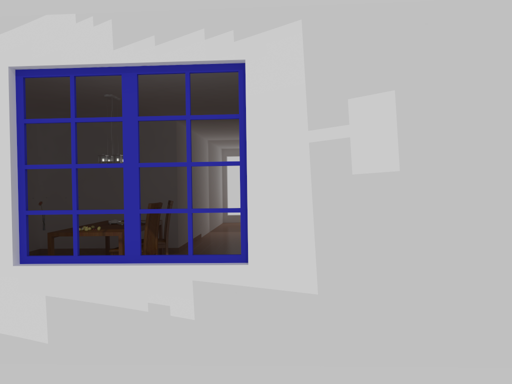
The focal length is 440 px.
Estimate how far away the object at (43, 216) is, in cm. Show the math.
Opposite edges: (40, 201), (45, 230)
True size ≈ 37.0 cm
Size in pixels = sqrt((45 - 40)^2 + (230 - 201)^2) = 29 px
Depth = focal length * true size / size in pixels = 440 * 37.0 / 29 = 561.4 cm
